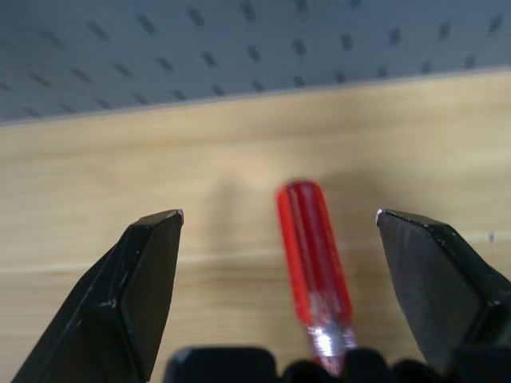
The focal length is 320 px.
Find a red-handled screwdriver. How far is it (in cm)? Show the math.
Pixel: (320, 291)
Opposite edges: (291, 284), (341, 272)
Size in the image = √((341 - 291)² + (284 - 272)²) = 51 px
Physical size ≈ 1.9 cm
Depth = focal length · physical size / size in the image = 320 · 1.9 / 51 = 11.9 cm
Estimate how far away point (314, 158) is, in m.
0.152
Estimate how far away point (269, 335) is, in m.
0.125
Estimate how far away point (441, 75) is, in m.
0.156
